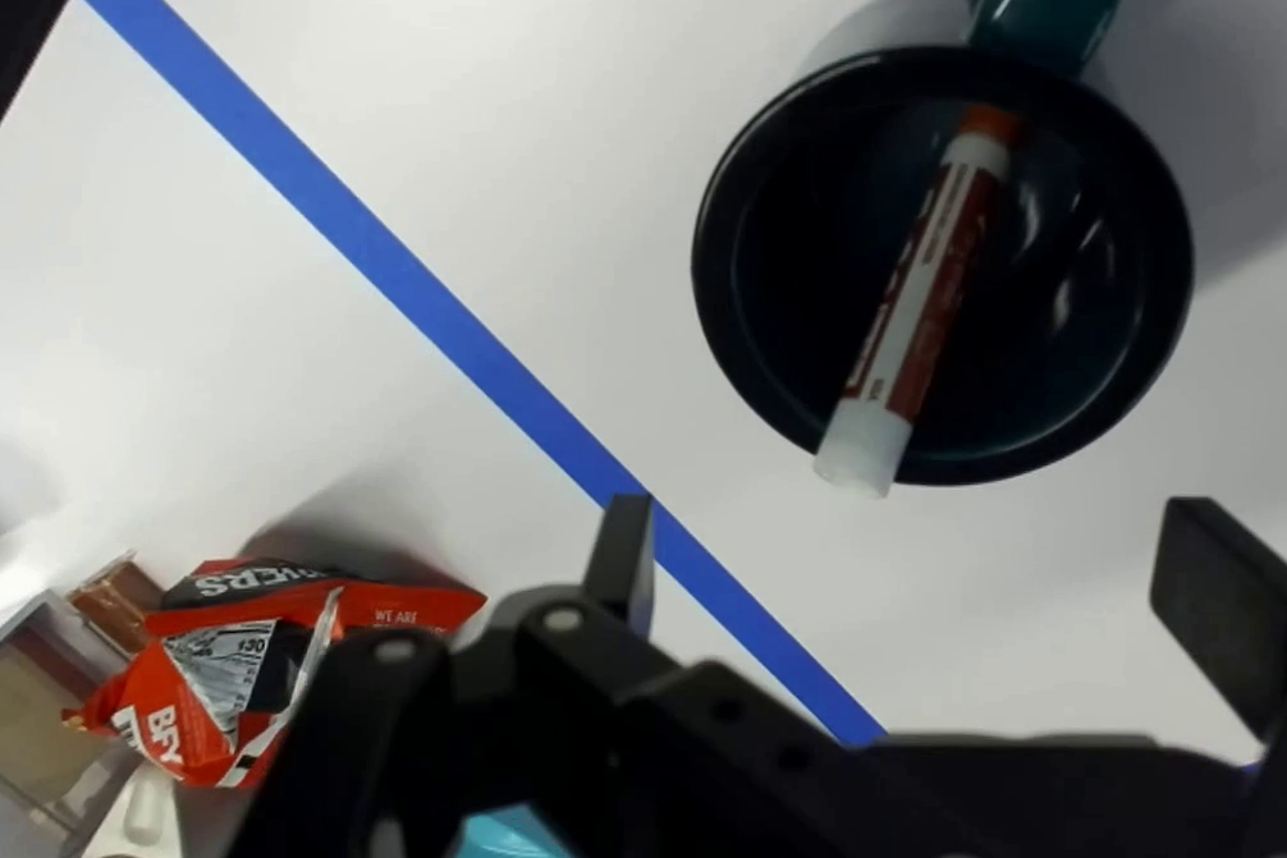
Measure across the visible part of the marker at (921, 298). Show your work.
Physical span ≈ 1.7 cm
Edges: (889, 285), (956, 313)
Span in the image = sqrt((956 - 889)^2 + (313 - 285)^2) = 73 px
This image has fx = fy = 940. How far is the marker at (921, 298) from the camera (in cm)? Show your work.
Distance = focal length * physical span / span in the image = 940 * 1.7 / 73 = 21.9 cm
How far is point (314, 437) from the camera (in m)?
0.40
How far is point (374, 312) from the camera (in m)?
0.36
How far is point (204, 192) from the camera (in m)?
0.34
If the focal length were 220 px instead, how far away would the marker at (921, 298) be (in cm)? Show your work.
Distance = focal length * physical span / span in the image = 220 * 1.7 / 73 = 5.1 cm
